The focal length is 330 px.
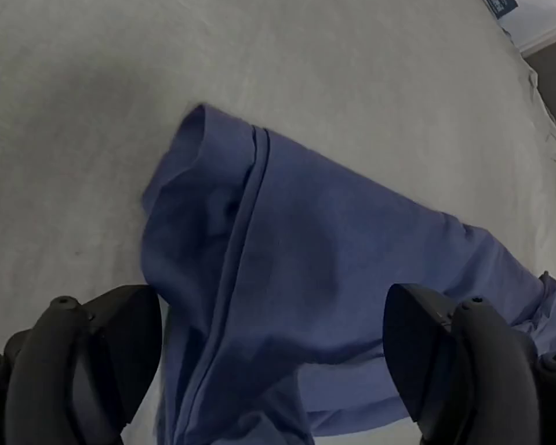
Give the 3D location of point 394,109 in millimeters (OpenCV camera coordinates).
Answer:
(92, -85, 234)

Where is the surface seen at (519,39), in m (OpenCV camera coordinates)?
(1.045, -0.702, 0.988)

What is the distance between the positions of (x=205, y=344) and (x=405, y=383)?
74mm

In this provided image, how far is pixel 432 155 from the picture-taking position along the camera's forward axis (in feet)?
0.868

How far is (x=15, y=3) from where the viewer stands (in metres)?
0.085

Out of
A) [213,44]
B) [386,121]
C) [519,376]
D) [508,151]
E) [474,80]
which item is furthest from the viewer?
[508,151]

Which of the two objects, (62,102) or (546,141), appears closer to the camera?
(62,102)

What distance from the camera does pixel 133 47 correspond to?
0.389 feet

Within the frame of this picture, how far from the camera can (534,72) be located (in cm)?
85.4

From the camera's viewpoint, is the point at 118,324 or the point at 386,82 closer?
the point at 118,324

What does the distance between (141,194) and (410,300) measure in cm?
10.3

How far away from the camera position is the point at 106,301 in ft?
0.299

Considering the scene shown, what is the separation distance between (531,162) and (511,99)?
0.144 m

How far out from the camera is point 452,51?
0.365m

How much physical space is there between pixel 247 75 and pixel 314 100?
0.150ft

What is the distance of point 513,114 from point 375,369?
0.622 metres

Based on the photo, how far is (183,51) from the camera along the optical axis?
0.133 metres

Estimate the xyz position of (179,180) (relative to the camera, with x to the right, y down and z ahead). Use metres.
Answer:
(-0.038, -0.015, 0.122)

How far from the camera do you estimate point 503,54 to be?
65.1 cm

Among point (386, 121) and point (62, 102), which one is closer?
point (62, 102)

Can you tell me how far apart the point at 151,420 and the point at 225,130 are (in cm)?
12.2

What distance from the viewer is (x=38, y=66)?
3.70 inches

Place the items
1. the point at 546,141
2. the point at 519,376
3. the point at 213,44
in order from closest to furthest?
the point at 519,376 < the point at 213,44 < the point at 546,141
